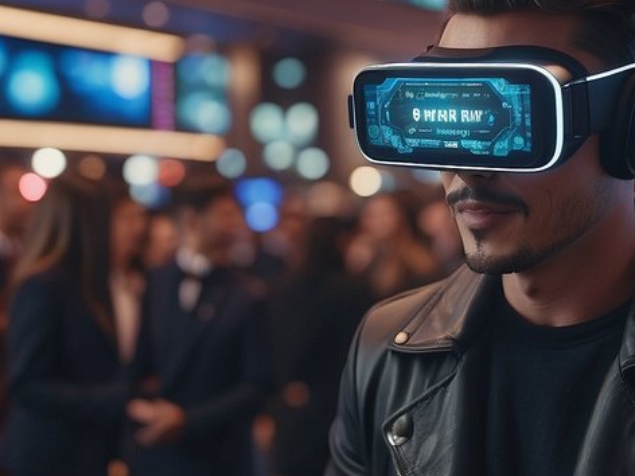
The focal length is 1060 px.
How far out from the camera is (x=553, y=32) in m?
1.27

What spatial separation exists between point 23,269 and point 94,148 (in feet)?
21.5

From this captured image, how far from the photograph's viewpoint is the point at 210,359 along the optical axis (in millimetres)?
3331

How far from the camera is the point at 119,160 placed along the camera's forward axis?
33.0 ft

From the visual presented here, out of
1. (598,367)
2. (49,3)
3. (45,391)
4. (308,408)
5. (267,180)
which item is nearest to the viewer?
(598,367)

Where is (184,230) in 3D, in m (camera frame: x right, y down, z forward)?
(-0.43, -0.03, 3.55)

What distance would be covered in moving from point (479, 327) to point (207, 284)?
2071 mm

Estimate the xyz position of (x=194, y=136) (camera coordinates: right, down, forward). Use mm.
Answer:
(-1219, -1026, 10687)

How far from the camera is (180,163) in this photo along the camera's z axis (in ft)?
34.4

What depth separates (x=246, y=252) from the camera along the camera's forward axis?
7.28m

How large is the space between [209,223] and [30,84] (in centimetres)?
610

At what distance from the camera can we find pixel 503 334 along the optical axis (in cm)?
142

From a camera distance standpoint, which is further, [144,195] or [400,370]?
[144,195]

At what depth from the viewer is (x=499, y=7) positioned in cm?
128

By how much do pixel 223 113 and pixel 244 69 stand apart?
0.56 metres

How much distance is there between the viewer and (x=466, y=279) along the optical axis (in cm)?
145

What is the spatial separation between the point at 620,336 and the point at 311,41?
33.9 ft

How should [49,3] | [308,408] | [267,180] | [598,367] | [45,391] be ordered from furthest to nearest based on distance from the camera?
[267,180]
[49,3]
[308,408]
[45,391]
[598,367]

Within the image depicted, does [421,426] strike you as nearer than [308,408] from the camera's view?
Yes

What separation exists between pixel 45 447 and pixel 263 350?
27.2 inches

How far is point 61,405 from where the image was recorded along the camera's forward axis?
3.17 m

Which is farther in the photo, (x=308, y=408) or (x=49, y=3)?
(x=49, y=3)

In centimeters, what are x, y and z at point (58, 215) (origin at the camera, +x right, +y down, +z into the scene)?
(-79, -7, 336)
